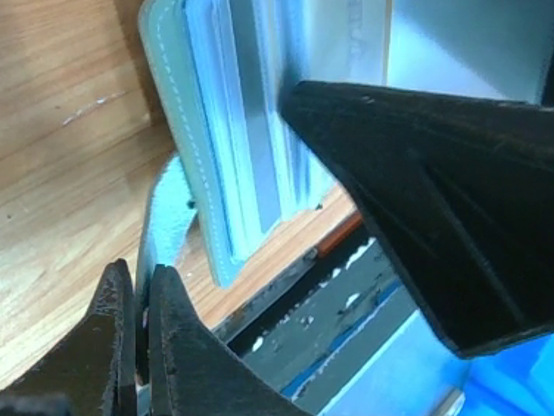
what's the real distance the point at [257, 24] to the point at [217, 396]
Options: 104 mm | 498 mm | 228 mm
104 mm
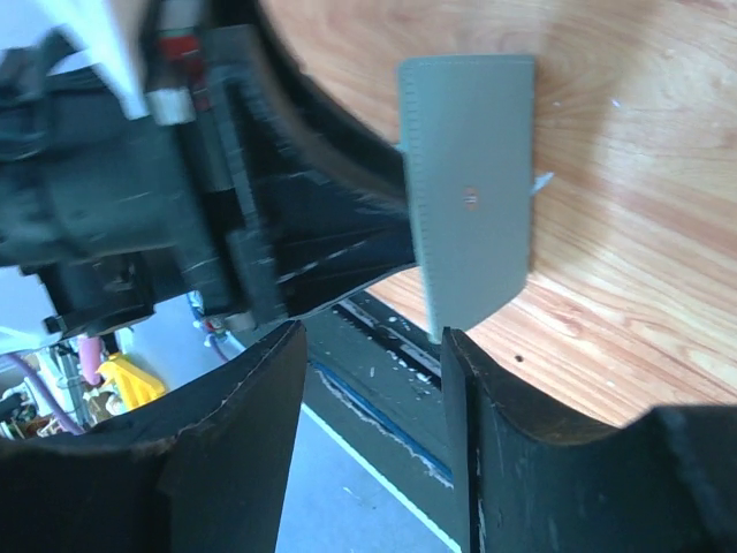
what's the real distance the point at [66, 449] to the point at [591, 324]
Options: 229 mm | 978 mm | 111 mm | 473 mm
229 mm
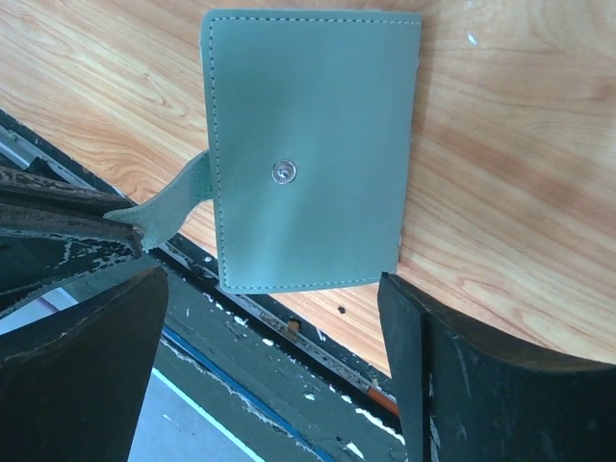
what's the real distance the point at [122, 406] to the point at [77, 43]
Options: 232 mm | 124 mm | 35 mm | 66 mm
232 mm
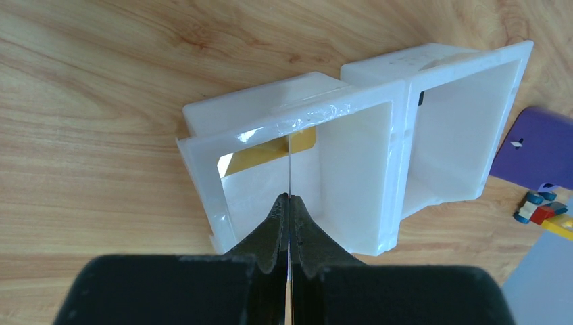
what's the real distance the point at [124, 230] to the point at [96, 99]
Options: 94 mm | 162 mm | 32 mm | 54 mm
94 mm
